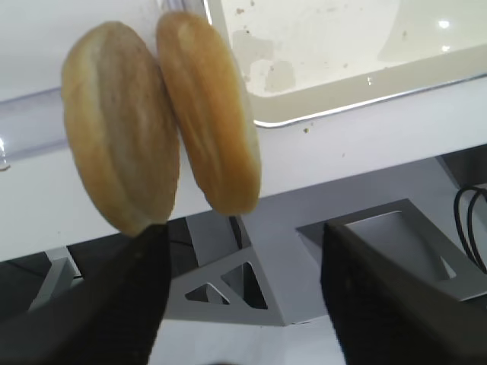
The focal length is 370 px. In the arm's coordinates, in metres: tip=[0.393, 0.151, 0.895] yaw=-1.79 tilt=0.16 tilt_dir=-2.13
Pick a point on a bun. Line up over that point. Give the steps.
Bun: at (119, 117)
Where the gripper would land: (234, 201)
Gap right in the image ~ -0.041 m
Gap up in the image ~ 0.034 m
Image right, in the arm's axes = (cos(yaw), sin(yaw)) = (cos(-1.79), sin(-1.79)) = (-0.217, -0.976)
Image up, in the arm's axes = (-sin(yaw), cos(yaw)) = (0.976, -0.217)
Move = gap right * image right + gap up * image up = -0.041 * (-0.217, -0.976) + 0.034 * (0.976, -0.217) = (0.042, 0.033) m
Target = tip + move = (0.393, 0.151) + (0.042, 0.033) = (0.435, 0.184) m
Distance to move = sqrt(0.042**2 + 0.033**2) = 0.053 m
Lined up before moving (within 0.02 m)? 0.053 >= 0.02, so no
